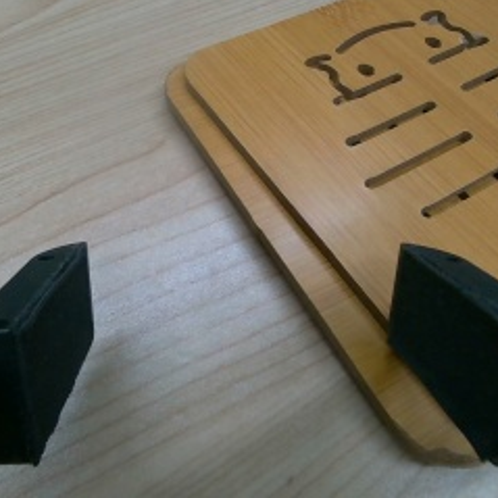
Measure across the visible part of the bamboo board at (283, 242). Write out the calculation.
Physical size ≈ 12.9 cm
Edges: (167, 89), (450, 463)
Size in the image = √((450 - 167)² + (463 - 89)²) = 469 px
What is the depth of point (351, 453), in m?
0.101
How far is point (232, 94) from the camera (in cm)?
14.8
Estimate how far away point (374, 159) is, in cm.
13.6
